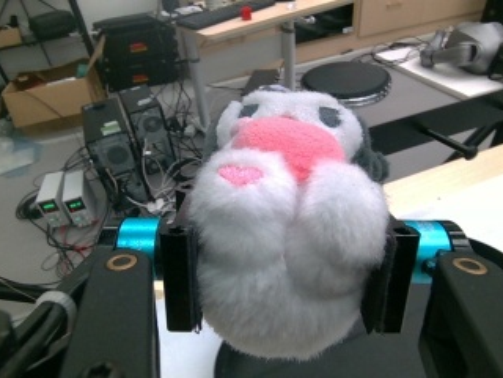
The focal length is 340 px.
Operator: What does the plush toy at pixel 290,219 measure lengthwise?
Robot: The real-world length of the plush toy at pixel 290,219 comes to approximately 2.9 inches.
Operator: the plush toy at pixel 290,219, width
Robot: The plush toy at pixel 290,219 is approximately 1.8 inches in width.
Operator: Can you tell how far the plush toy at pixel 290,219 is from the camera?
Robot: From where the picture was taken, the plush toy at pixel 290,219 is about 2.9 inches away.
